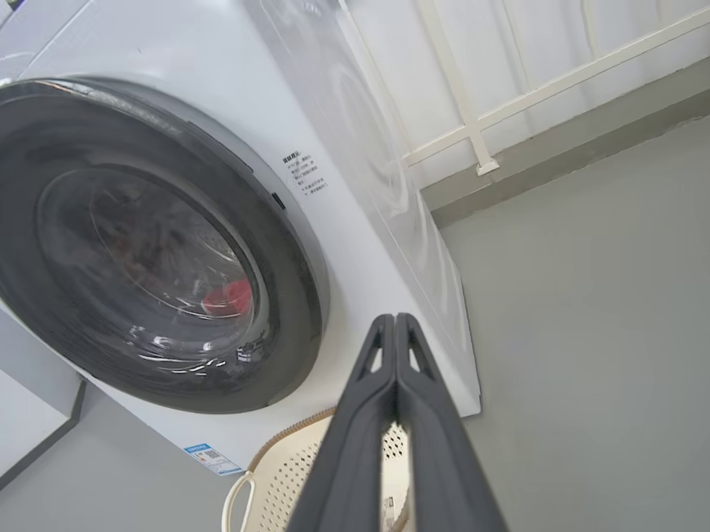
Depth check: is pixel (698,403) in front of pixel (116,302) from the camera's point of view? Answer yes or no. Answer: yes
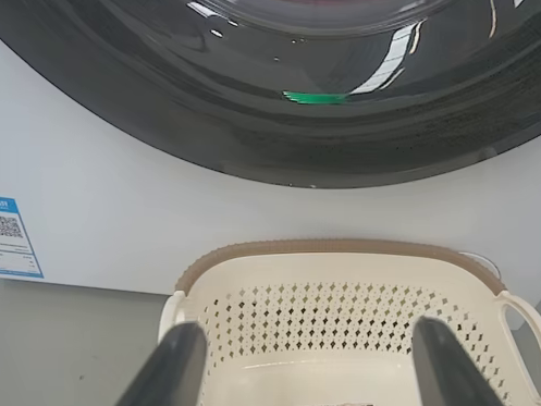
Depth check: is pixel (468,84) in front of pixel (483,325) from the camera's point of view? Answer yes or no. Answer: yes
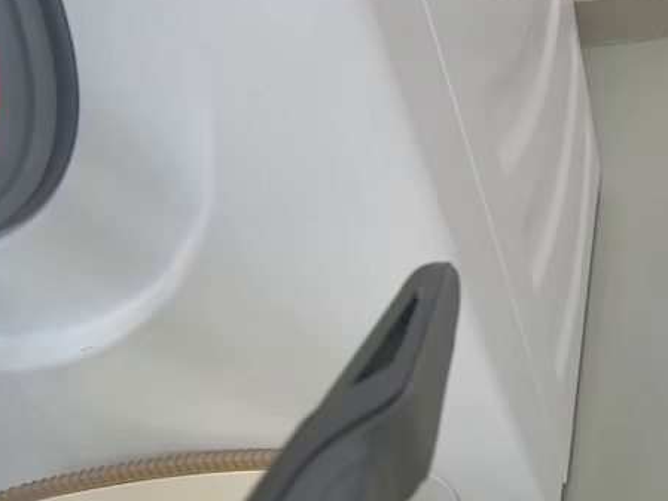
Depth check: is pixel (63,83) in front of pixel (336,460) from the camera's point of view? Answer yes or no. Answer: no
